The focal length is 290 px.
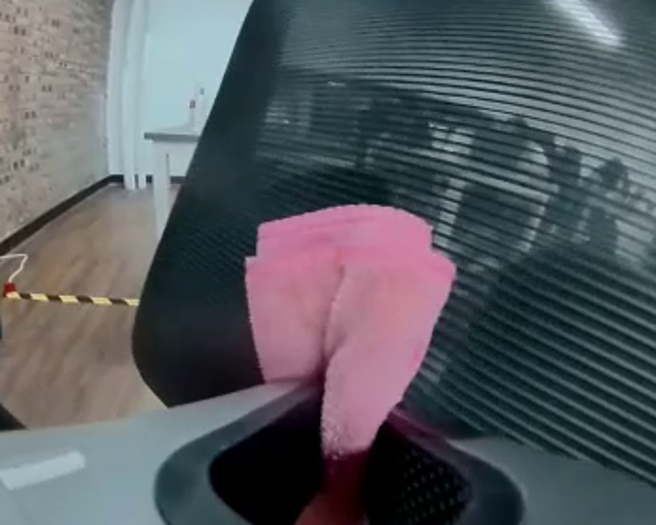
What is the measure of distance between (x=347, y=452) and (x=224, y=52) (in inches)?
123.14

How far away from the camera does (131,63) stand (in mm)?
1996

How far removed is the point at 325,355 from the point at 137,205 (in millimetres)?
2686

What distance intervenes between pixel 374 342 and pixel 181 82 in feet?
10.265

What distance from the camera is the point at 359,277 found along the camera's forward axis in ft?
0.276

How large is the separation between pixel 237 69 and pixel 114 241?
1.891 metres

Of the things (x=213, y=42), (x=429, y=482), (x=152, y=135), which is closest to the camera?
(x=429, y=482)

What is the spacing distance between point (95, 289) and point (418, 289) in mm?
1614

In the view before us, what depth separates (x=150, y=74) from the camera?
216.0cm

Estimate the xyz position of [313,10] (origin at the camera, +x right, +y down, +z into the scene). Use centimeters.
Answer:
(-1.5, -19.9, 17.9)

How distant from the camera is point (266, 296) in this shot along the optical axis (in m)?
0.095

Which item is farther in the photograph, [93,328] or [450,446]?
[93,328]

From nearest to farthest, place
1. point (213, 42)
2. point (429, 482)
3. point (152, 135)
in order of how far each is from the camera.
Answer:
point (429, 482) → point (152, 135) → point (213, 42)

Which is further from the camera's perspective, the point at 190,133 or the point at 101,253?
the point at 101,253

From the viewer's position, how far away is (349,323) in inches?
3.36

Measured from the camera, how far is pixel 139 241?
1.656 metres

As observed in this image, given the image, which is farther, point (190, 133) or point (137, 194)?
point (137, 194)

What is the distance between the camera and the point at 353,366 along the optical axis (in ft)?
0.272

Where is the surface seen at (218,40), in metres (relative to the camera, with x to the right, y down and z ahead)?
(-1.062, -2.059, 2.175)

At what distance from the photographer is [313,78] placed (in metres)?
0.169

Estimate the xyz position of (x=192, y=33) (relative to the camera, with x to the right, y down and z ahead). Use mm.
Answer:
(-1305, -2103, 2077)

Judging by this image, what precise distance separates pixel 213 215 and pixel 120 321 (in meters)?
1.209

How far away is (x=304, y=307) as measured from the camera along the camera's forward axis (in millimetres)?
92
